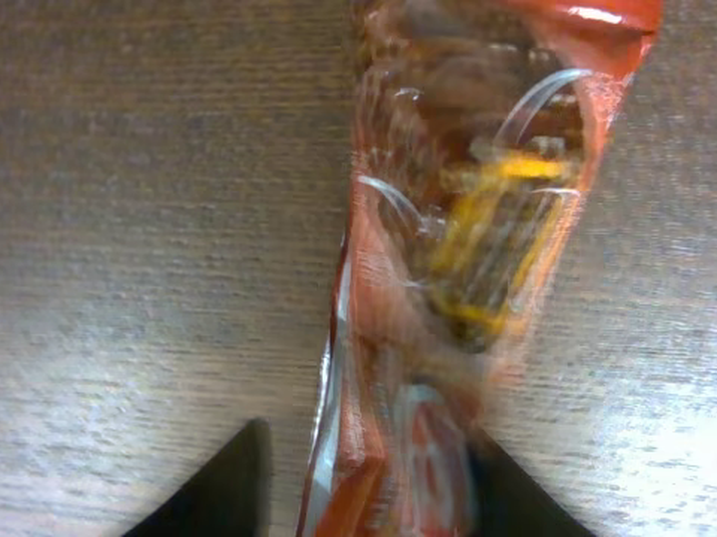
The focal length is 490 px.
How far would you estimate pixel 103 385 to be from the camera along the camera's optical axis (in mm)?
126

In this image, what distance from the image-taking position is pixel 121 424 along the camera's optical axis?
12.8cm

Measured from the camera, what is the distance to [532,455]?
0.11m

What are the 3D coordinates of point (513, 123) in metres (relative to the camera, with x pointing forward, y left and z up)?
(0.075, -0.024, 0.023)

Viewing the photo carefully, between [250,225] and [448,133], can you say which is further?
[250,225]

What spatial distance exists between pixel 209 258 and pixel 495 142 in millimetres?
68

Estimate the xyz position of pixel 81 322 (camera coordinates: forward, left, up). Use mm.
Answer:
(121, 70, -14)

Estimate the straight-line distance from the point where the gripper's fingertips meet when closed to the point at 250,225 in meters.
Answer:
0.05

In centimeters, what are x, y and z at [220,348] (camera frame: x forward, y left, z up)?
(11.7, 3.3, -1.9)

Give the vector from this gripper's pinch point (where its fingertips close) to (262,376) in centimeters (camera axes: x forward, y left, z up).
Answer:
(2.2, 2.3, 0.8)

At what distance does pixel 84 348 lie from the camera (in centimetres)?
12.3

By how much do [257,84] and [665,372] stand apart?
0.10m

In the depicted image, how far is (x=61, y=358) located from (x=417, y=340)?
98 millimetres

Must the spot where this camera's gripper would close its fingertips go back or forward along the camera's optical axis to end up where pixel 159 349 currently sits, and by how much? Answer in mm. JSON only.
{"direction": "forward", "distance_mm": 25}

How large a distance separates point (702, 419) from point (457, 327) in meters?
0.06

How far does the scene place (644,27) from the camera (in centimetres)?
8.2

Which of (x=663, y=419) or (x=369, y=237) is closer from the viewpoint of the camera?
(x=369, y=237)

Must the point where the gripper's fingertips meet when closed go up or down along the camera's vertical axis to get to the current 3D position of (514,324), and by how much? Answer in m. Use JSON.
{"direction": "up", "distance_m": 0.023}

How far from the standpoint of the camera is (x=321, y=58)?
9.4 centimetres

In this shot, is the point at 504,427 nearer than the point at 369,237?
No

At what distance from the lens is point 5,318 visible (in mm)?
125

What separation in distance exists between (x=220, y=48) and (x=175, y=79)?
12mm

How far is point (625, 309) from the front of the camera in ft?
0.32

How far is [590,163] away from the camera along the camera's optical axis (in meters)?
0.09

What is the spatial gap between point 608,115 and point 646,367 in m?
0.05
